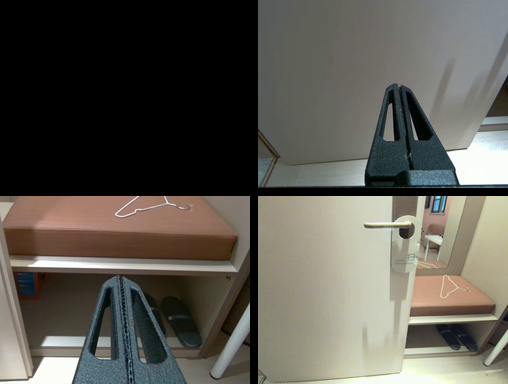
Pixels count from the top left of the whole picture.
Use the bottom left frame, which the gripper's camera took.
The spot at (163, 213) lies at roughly 82 cm from the camera.
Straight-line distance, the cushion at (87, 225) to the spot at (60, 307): 49 cm.
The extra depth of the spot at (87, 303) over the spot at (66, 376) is 23 cm.
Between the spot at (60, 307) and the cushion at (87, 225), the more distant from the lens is the spot at (60, 307).
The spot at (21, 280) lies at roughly 101 cm from the camera.
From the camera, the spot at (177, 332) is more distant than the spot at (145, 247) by 25 cm.
